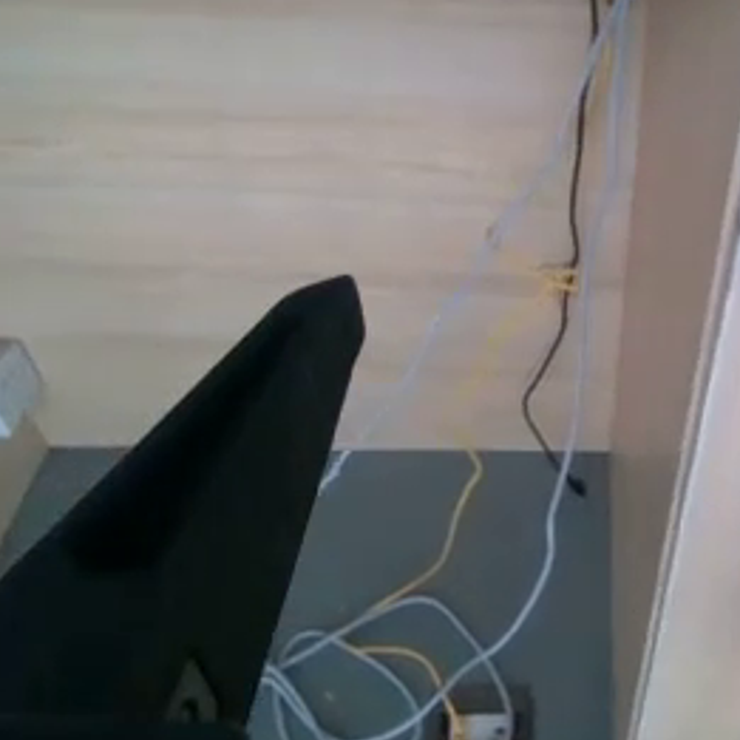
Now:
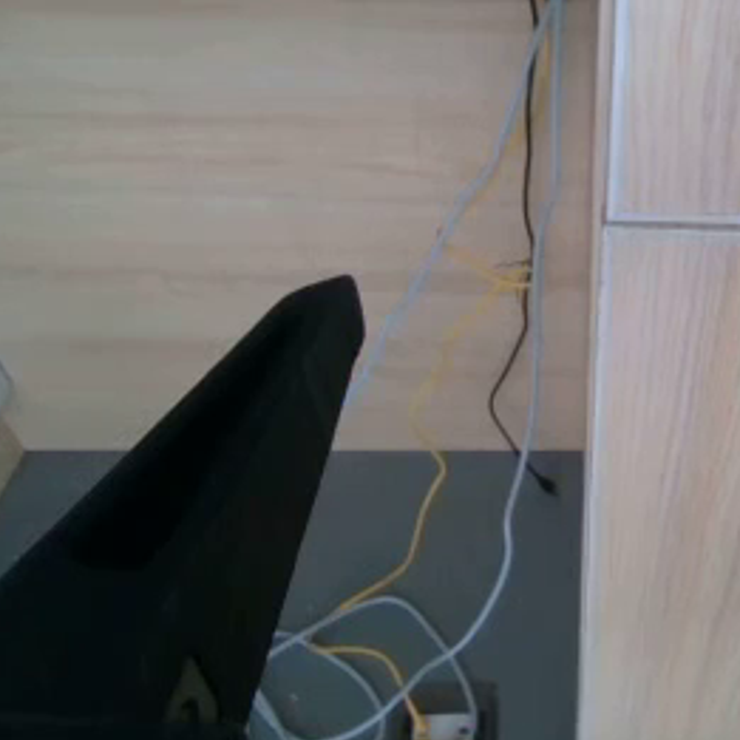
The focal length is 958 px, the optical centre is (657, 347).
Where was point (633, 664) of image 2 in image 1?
[701, 665]
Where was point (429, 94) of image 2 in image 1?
[482, 96]
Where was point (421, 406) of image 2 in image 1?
[452, 406]
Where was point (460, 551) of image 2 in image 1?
[492, 551]
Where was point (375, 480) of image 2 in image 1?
[409, 479]
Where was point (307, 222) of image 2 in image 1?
[351, 221]
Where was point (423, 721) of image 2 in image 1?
[460, 722]
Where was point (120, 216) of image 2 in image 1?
[162, 213]
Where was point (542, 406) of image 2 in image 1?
[583, 408]
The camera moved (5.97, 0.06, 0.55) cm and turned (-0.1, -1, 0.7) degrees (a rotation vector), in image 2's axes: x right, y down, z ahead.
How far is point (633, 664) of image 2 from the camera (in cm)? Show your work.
In image 1: (701, 665)
Lens distortion: small
Without the rotation = (701, 665) rotated by (0.1, 1, -0.7) degrees = (722, 663)
Disparity in x = 722 - 633 = 89 px
Pixels from centre = 722 - 657 = 65 px
Depth = (focal length * move right - pixels from centre * move ahead) / disparity = (958 * 5.97 - 65 * 0.55) / 89 = (5719.26 - 35.75) / 89 = 5683.51 / 89 = 63.9 cm
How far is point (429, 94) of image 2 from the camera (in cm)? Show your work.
In image 1: (482, 96)
Lens distortion: small
Without the rotation = (482, 96) rotated by (0.1, 1, -0.7) degrees = (496, 97)
Disparity in x = 496 - 429 = 67 px
Pixels from centre = 496 - 657 = -161 px
Depth = (focal length * move right - pixels from centre * move ahead) / disparity = (958 * 5.97 - (-161) * 0.55) / 67 = (5719.26 - (-88.55)) / 67 = 5807.81 / 67 = 86.7 cm
